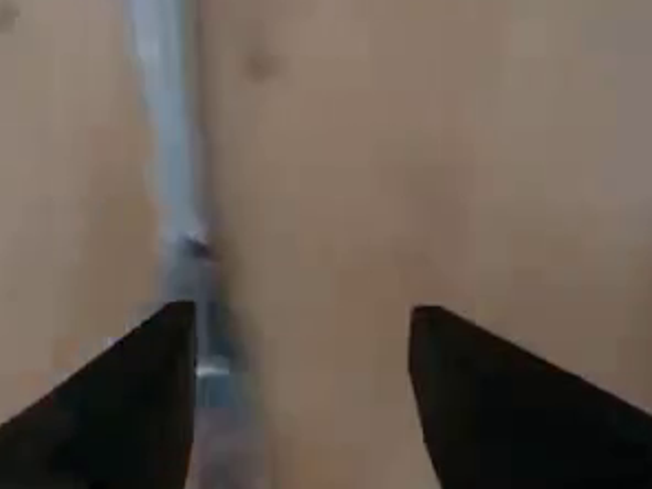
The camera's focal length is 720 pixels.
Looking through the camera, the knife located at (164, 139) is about 17.0cm away.
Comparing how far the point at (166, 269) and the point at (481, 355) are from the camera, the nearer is the point at (481, 355).
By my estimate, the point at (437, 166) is 16.0cm from the camera.
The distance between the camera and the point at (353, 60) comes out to 16.1cm.
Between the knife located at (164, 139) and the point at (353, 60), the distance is 4.9cm.
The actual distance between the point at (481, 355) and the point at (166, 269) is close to 10.1cm.
